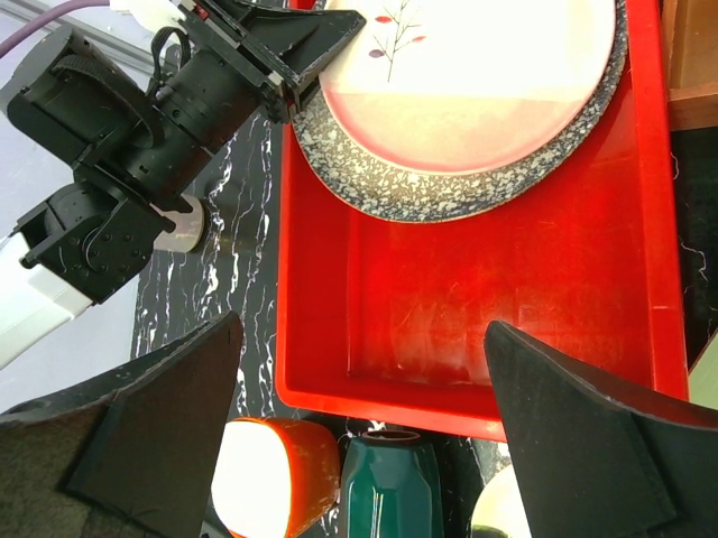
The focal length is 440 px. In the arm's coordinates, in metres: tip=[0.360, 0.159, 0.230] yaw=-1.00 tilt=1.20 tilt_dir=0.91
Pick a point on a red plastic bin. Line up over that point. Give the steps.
Red plastic bin: at (387, 303)
Going straight down, the gripper lands at: (556, 346)
Offset right in the image: about -0.145 m
Offset up in the image: about 0.044 m
Image right, in the arm's axes = (cos(yaw), sin(yaw)) = (cos(-1.00), sin(-1.00)) = (0.540, -0.841)
Image up, in the arm's axes = (-sin(yaw), cos(yaw)) = (0.841, 0.540)
Move = offset right * image right + offset up * image up = -0.145 * (0.540, -0.841) + 0.044 * (0.841, 0.540) = (-0.041, 0.146) m
New position = tip + move = (0.360, 0.159) + (-0.041, 0.146) = (0.319, 0.305) m
Distance to move = sqrt((-0.041)^2 + 0.146^2) = 0.152 m
Lined up already (within 0.02 m)? 0.152 >= 0.02, so no
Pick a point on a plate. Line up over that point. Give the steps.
Plate: at (393, 191)
Going straight down, the gripper lands at: (556, 346)
Offset right in the image: about -0.102 m
Offset up in the image: about 0.128 m
Image right, in the arm's axes = (cos(yaw), sin(yaw)) = (cos(-1.00), sin(-1.00)) = (0.540, -0.841)
Image up, in the arm's axes = (-sin(yaw), cos(yaw)) = (0.841, 0.540)
Move = offset right * image right + offset up * image up = -0.102 * (0.540, -0.841) + 0.128 * (0.841, 0.540) = (0.053, 0.155) m
New position = tip + move = (0.360, 0.159) + (0.053, 0.155) = (0.413, 0.314) m
Distance to move = sqrt(0.053^2 + 0.155^2) = 0.164 m
Lined up already (within 0.02 m)? 0.164 >= 0.02, so no
